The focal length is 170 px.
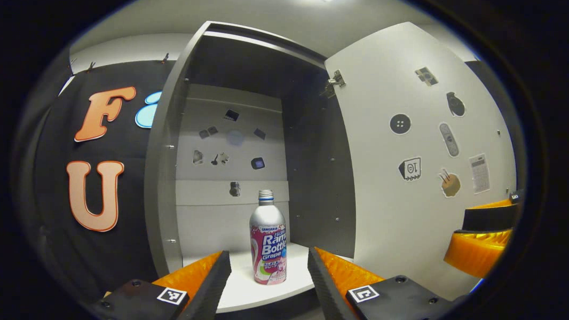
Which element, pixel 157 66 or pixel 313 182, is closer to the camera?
pixel 313 182

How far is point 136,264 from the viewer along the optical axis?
0.322 m

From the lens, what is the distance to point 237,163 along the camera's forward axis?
51.2cm

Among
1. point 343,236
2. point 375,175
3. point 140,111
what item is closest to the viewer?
point 375,175

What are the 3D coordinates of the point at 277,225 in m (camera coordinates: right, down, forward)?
(-0.010, 0.122, 0.264)

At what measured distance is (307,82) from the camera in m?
0.511

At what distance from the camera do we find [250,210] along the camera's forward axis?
481mm

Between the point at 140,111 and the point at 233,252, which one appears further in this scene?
the point at 140,111

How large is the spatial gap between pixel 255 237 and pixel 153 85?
2.758 ft

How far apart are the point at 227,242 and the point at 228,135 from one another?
0.376 meters

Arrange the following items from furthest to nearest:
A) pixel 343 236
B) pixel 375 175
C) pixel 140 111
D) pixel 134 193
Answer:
pixel 140 111 > pixel 134 193 > pixel 343 236 > pixel 375 175

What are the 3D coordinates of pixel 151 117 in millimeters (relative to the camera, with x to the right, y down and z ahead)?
(-531, -214, 521)

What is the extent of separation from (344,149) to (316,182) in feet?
0.449

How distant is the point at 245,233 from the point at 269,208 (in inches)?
9.65

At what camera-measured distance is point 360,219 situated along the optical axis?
316 mm

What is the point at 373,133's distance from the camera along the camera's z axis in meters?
0.312

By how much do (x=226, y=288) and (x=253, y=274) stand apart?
8.5 cm

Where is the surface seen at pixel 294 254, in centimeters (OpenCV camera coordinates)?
(3.5, 29.5, 41.0)

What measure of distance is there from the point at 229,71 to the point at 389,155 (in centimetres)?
49.1

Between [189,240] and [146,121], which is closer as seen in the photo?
[189,240]

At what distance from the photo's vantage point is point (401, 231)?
8.98 inches

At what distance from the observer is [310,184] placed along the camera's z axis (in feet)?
1.569

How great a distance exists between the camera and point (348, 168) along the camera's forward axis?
369mm
